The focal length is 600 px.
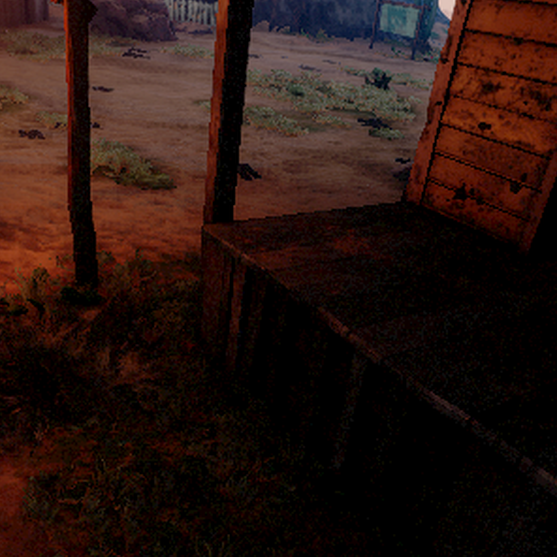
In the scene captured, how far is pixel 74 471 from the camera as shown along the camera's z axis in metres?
3.19

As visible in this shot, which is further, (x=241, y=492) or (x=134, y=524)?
(x=241, y=492)

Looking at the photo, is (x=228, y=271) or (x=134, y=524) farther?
(x=228, y=271)

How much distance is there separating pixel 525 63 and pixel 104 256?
12.2 feet

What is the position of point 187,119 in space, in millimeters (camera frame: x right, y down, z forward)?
(-1727, -2924, 11704)

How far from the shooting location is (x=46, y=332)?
389 centimetres

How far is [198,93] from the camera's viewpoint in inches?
564

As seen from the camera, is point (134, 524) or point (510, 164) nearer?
point (134, 524)

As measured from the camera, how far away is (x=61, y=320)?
4.28 metres

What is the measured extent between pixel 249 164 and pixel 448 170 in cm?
506

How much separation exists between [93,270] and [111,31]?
18.7 meters

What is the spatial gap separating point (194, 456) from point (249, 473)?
0.40 meters

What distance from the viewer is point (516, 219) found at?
4347 millimetres

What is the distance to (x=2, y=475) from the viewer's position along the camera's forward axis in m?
3.10

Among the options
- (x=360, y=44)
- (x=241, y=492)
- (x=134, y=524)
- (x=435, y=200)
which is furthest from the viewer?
(x=360, y=44)

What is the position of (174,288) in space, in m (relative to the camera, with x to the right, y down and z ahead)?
(-0.87, 0.11, 5.03)

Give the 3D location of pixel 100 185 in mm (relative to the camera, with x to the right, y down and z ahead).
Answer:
(-2213, -1116, 7616)

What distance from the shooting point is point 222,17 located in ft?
12.0

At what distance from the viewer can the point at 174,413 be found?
367 centimetres

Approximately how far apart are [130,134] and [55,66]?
551 cm

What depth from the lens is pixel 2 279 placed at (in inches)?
200

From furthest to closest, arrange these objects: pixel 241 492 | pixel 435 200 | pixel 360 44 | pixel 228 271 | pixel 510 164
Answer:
pixel 360 44, pixel 435 200, pixel 510 164, pixel 228 271, pixel 241 492

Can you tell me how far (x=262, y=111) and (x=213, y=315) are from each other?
9317 mm
